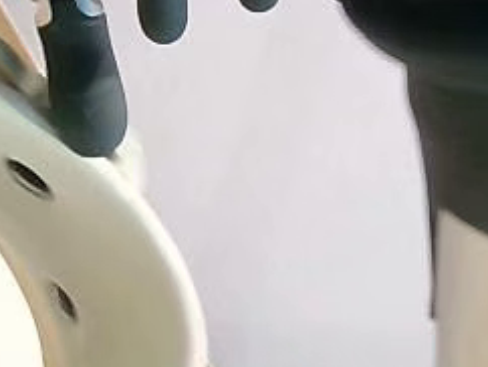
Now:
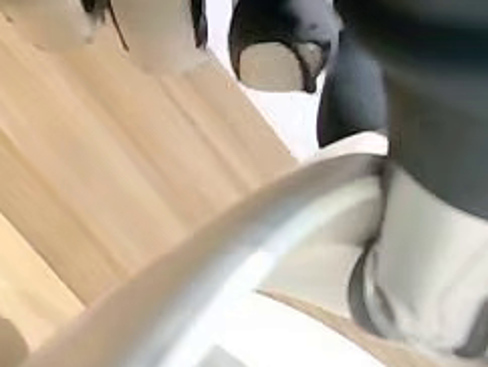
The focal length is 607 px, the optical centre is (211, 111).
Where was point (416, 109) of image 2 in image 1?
on the gripper
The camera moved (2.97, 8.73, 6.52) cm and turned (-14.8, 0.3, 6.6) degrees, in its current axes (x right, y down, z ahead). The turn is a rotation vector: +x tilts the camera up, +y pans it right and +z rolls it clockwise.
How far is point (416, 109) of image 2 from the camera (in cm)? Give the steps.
Same point in image 1: it moves with the camera, so can't triangulate
Depth ≈ 6.6 cm
